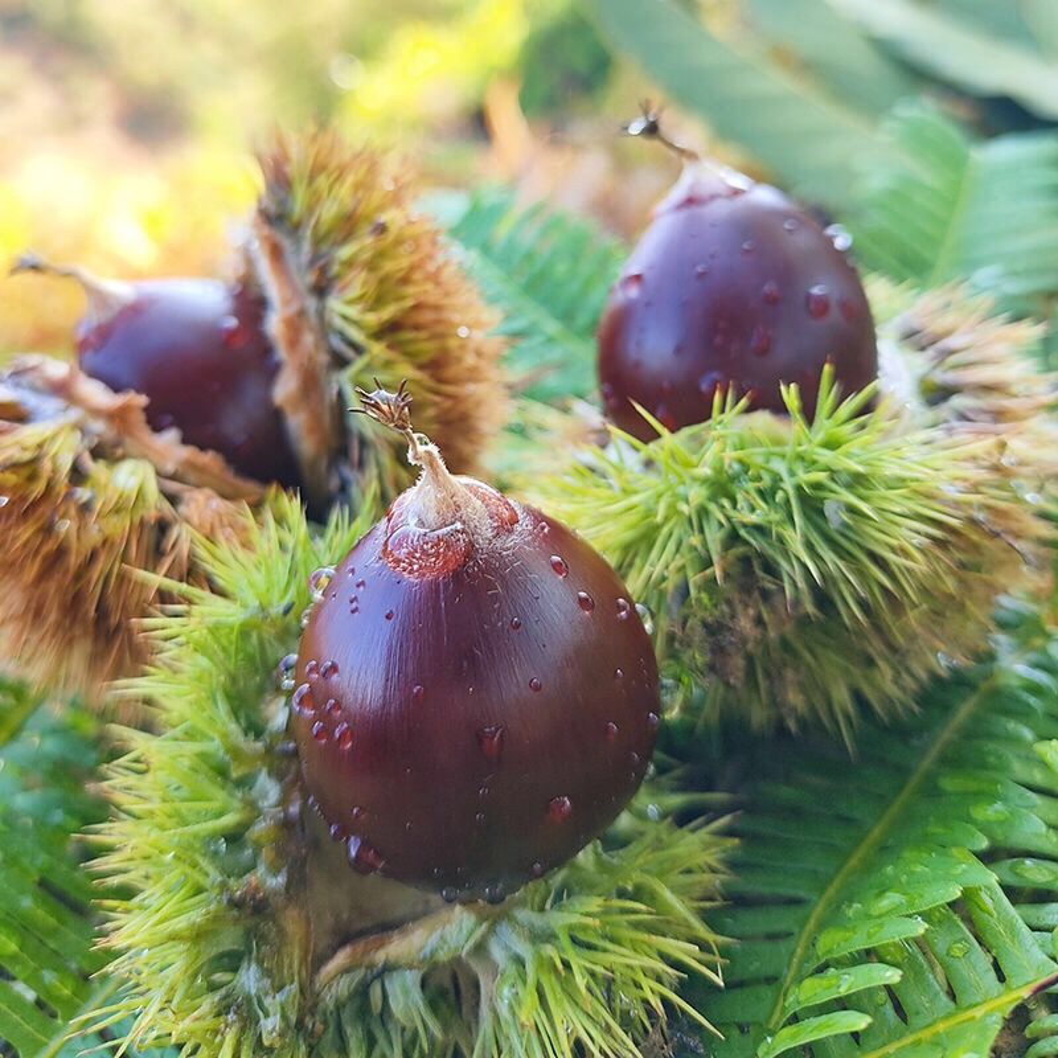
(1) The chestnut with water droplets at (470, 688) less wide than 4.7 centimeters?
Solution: Yes
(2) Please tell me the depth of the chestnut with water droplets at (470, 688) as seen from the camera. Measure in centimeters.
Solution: Roughly 11.8 centimeters.
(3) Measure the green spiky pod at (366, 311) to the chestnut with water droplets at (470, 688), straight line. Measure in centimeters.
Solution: Around 5.1 centimeters, point to point.
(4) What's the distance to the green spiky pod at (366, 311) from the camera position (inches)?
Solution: Maybe 6.1 inches.
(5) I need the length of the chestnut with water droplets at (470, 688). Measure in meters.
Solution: That's around 0.039 meters.
